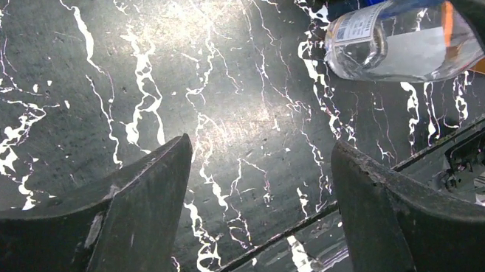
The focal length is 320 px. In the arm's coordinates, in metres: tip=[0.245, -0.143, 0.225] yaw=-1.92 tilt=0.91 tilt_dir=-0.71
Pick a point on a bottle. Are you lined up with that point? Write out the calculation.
Bottle: at (403, 40)
Spot straight below the gripper: (178, 111)
Error right in the image ≈ 0.192 m
Error up in the image ≈ 0.071 m
Image right, in the arm's axes = (cos(yaw), sin(yaw)) = (cos(-1.92), sin(-1.92)) = (-0.342, -0.940)
Image up, in the arm's axes = (-sin(yaw), cos(yaw)) = (0.940, -0.342)
Move = error right × image right + error up × image up = 0.192 × (-0.342, -0.940) + 0.071 × (0.940, -0.342) = (0.001, -0.205) m
Goal = tip + move = (0.245, -0.143) + (0.001, -0.205) = (0.246, -0.348) m
Distance to move = √(0.001² + (-0.205)²) = 0.205 m
Lined up (within 0.02 m)? 0.205 ≥ 0.02, so no
